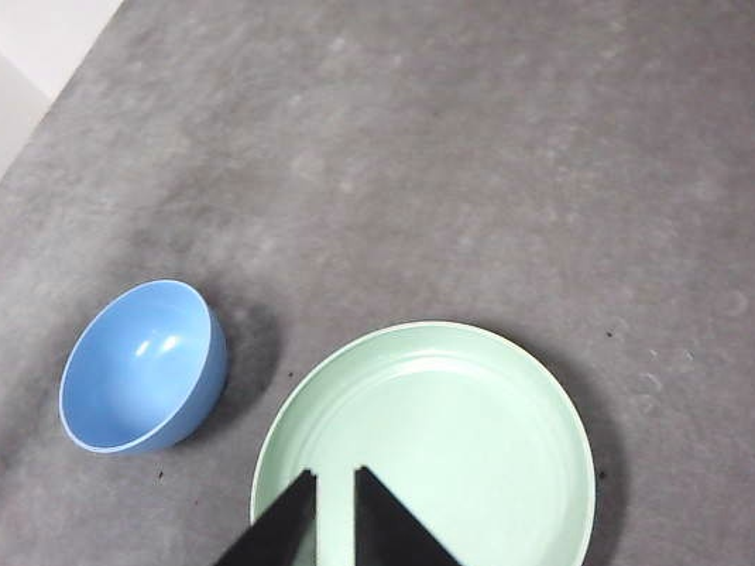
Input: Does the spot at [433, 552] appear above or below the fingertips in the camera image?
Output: In the camera image, the spot at [433, 552] is below the fingertips.
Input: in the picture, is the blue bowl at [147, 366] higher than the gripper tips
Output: Yes.
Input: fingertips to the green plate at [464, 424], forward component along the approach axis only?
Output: Looking down the gripper's axis, the fingertips are behind the green plate at [464, 424] by 23.3 centimeters.
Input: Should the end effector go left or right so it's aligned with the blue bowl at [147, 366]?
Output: With respect to the fingers, the blue bowl at [147, 366] is located on the left.
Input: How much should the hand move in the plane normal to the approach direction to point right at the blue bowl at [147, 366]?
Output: The sideways and vertical offset from the gripper's axis to the blue bowl at [147, 366] is 14.9 centimeters to the left and 13.4 centimeters down.
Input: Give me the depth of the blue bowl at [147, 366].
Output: From the viewpoint of this photo, the blue bowl at [147, 366] is 50.9 centimeters away.
